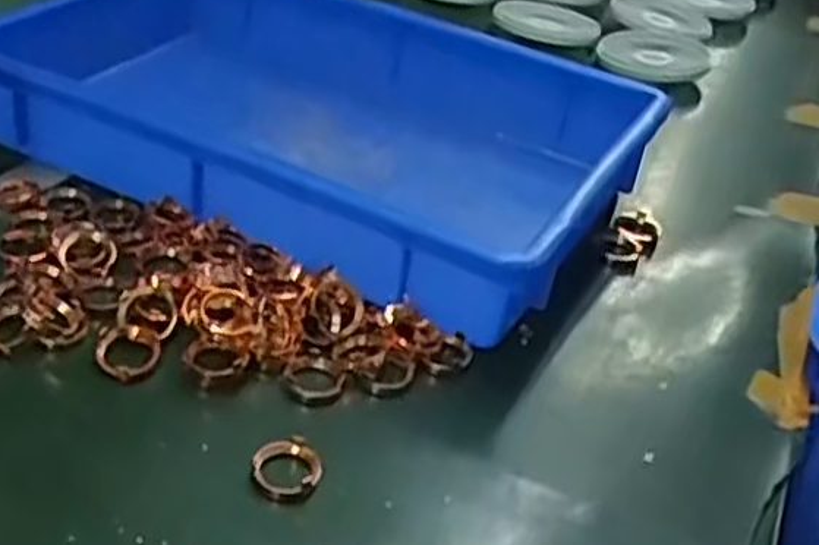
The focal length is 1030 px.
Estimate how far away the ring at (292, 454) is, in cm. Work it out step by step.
Edges: (250, 469), (323, 469)
Actual size ≈ 3.0 cm
Size in the image = 323 - 250 = 73 px
Distance from the camera = focal length × actual size / size in the image = 1030 × 3.0 / 73 = 42.3 cm
